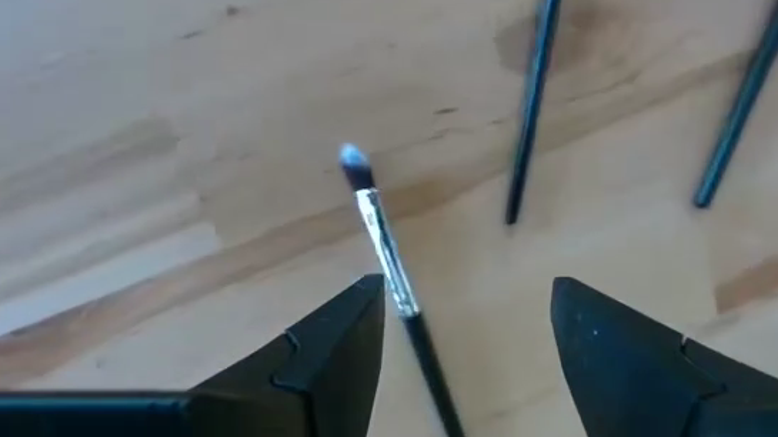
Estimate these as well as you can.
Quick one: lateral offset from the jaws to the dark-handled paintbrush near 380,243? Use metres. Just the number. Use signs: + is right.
-0.023
